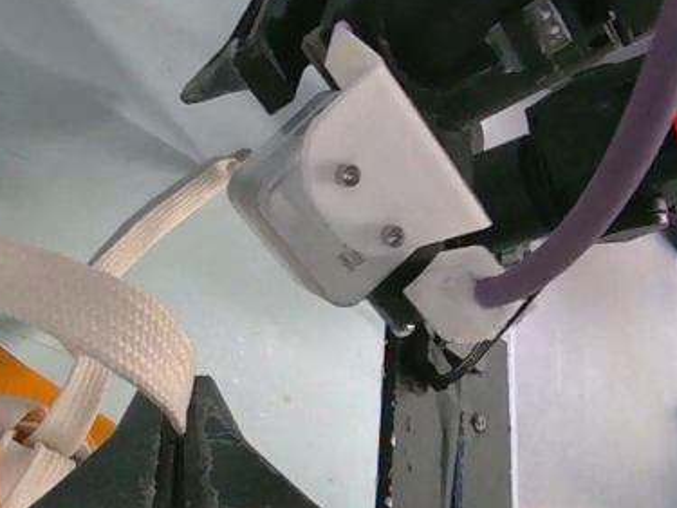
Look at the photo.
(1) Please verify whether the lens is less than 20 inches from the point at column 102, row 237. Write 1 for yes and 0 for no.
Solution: 1
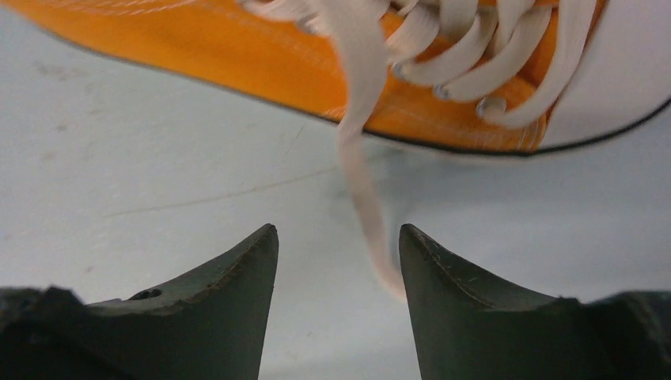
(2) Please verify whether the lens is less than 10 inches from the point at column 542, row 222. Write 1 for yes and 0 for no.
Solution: 1
